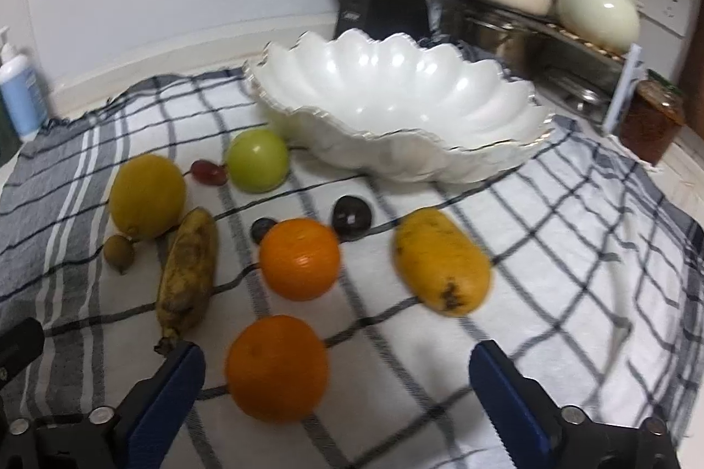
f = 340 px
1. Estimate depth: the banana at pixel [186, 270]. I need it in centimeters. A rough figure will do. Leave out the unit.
17
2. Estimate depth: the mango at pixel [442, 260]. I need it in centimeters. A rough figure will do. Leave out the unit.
17
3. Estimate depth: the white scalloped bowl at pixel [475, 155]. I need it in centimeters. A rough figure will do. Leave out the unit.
19
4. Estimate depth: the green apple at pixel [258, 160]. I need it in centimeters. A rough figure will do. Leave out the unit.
23
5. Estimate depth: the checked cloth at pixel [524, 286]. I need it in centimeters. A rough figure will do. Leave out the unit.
20
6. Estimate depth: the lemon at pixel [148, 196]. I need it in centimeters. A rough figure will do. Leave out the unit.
19
